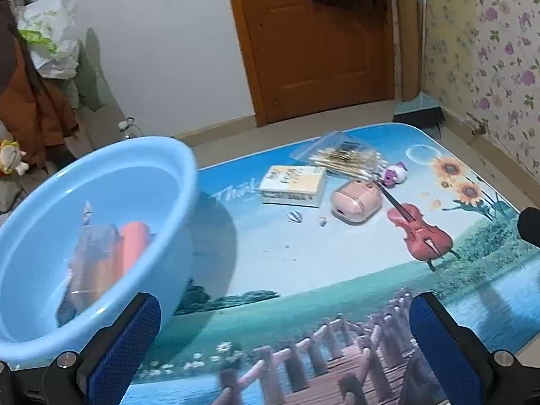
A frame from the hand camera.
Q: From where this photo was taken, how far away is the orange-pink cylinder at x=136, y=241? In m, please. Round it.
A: Maybe 0.26 meters.
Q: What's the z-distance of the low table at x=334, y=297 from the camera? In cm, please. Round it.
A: Somewhere near 22 centimeters.
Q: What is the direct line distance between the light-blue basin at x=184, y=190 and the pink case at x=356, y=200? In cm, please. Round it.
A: I'd say 15 centimeters.
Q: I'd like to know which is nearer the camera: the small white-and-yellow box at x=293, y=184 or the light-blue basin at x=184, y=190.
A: The light-blue basin.
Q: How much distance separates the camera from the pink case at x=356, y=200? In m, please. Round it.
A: Roughly 0.27 meters.
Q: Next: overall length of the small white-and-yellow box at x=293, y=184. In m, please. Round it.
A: I'd put the small white-and-yellow box at x=293, y=184 at 0.07 meters.
